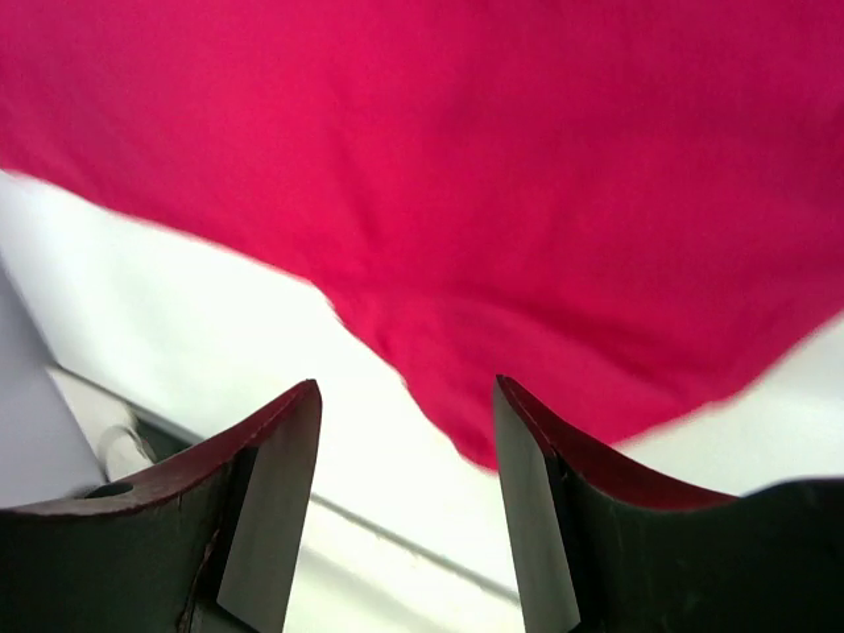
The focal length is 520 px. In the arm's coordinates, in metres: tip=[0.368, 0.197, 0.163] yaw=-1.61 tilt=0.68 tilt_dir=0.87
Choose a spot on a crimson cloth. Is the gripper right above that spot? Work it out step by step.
Crimson cloth: at (578, 198)
Going straight down, the gripper lands at: (559, 255)
Error right in the picture ≈ 0.007 m
Error up in the picture ≈ 0.028 m
Picture right, in the arm's axes = (cos(yaw), sin(yaw)) = (cos(-1.61), sin(-1.61)) = (-0.039, -0.999)
Picture up, in the arm's axes = (-sin(yaw), cos(yaw)) = (0.999, -0.039)
Move = error right · picture right + error up · picture up = 0.007 · (-0.039, -0.999) + 0.028 · (0.999, -0.039) = (0.028, -0.008) m
New position = tip + move = (0.368, 0.197) + (0.028, -0.008) = (0.396, 0.189) m
Distance to move = √(0.028² + (-0.008)²) = 0.029 m
Lined up (within 0.02 m)? 0.029 ≥ 0.02, so no
